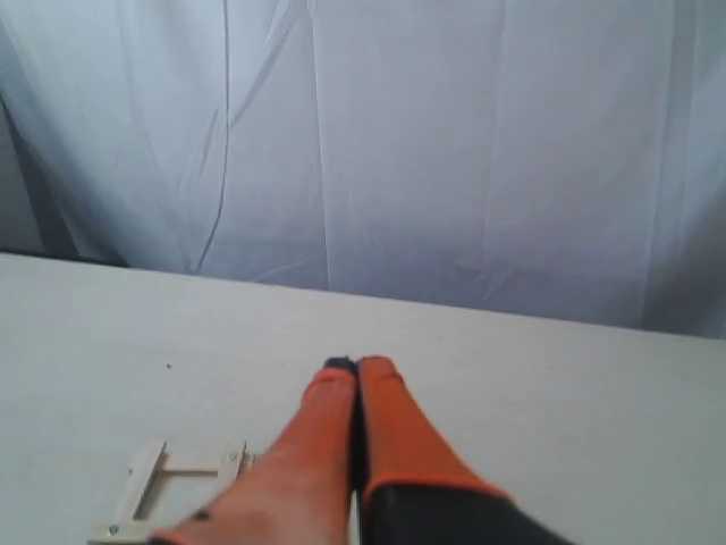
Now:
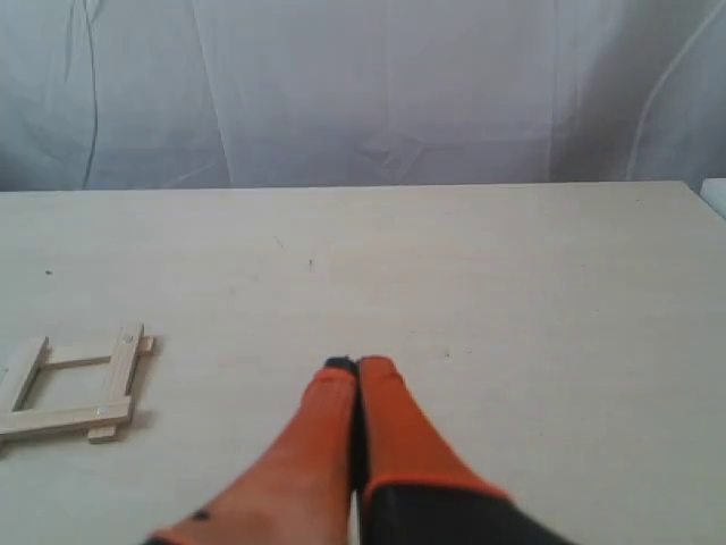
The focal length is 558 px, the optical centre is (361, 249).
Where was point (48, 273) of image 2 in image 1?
[168, 366]
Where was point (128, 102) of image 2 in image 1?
[249, 198]
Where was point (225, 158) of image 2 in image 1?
[326, 255]
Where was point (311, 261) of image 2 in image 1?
hidden
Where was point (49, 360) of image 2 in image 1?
[165, 465]
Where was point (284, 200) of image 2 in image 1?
[377, 313]
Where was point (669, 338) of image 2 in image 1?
out of view
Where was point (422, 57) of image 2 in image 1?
[524, 192]
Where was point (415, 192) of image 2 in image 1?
[503, 323]
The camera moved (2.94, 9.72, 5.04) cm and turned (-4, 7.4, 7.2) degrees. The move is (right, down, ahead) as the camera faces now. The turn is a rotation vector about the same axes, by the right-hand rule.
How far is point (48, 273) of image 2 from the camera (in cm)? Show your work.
Same point in image 1: (168, 366)
Lens distortion: small
Without the rotation = (168, 366) rotated by (4, -7.4, -7.2) degrees = (101, 360)
Disparity in y = 360 - 273 = 87 px
Pixels from centre = 360 - 249 = 111 px
Depth = (focal length · move down - pixels from centre · move ahead) / disparity = (558 · 9.72 - 111 · 5.04) / 87 = (5423.76 - 559.44) / 87 = 4864.32 / 87 = 55.9 cm
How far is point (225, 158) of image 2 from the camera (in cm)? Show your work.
Same point in image 1: (326, 255)
Lens distortion: small
Without the rotation = (326, 255) rotated by (4, -7.4, -7.2) degrees = (251, 225)
Disparity in y = 225 - 158 = 67 px
Pixels from centre = 225 - 249 = -24 px
Depth = (focal length · move down - pixels from centre · move ahead) / disparity = (558 · 9.72 - (-24) · 5.04) / 67 = (5423.76 - (-120.96)) / 67 = 5544.72 / 67 = 82.8 cm
